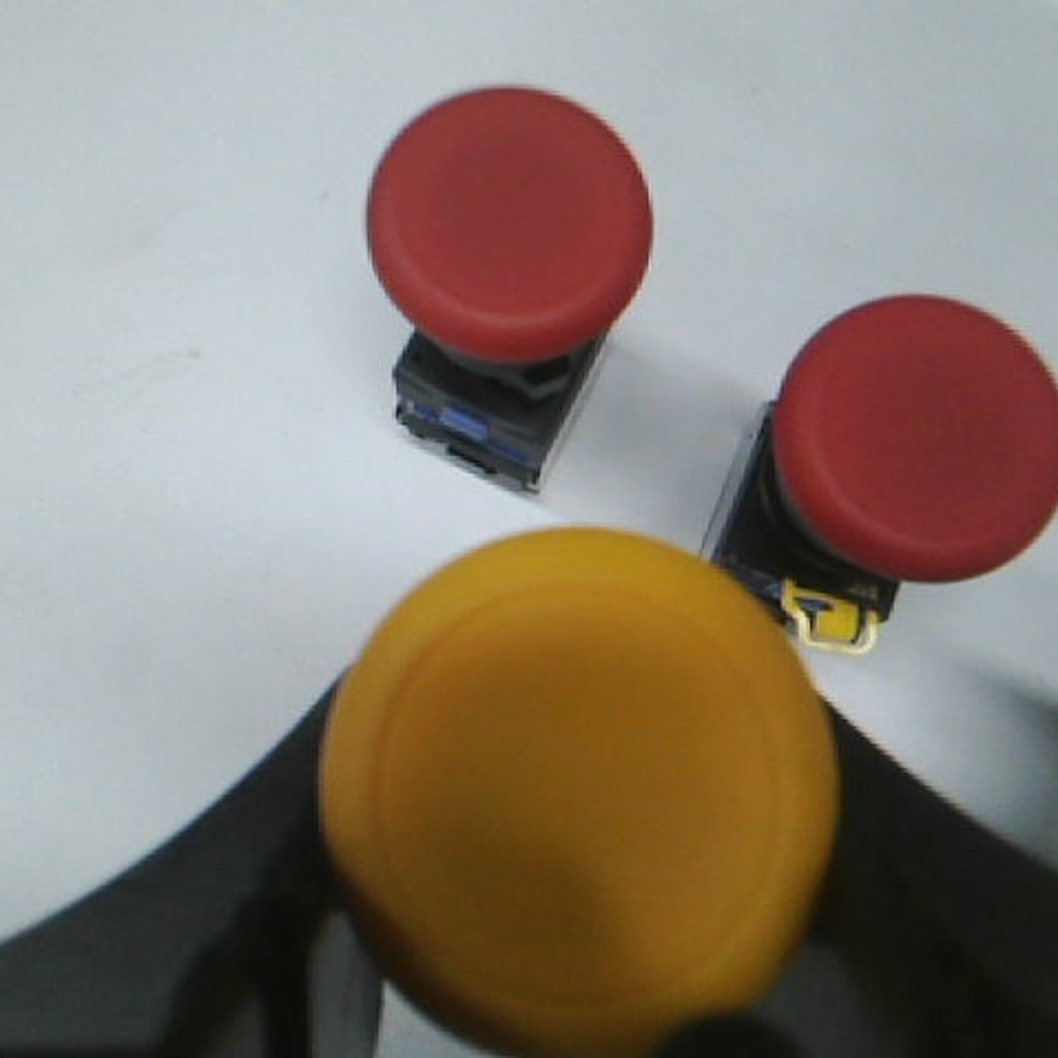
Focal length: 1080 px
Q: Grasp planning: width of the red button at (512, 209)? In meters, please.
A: The red button at (512, 209): about 0.038 metres.
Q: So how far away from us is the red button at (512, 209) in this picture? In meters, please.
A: Somewhere near 0.145 metres.
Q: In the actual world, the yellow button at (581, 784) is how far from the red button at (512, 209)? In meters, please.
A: About 0.085 metres, straight-line.
